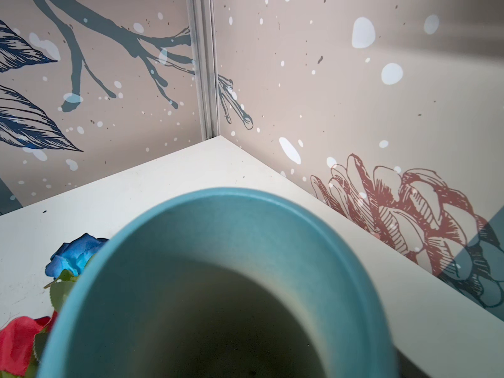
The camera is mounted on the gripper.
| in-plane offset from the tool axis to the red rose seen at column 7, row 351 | Left: 7.8 inches, down: 4.7 inches. |
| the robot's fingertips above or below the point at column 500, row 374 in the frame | Above. |
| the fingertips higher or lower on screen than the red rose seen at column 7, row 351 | Higher. |
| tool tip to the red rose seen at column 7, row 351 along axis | 1.8 inches. |
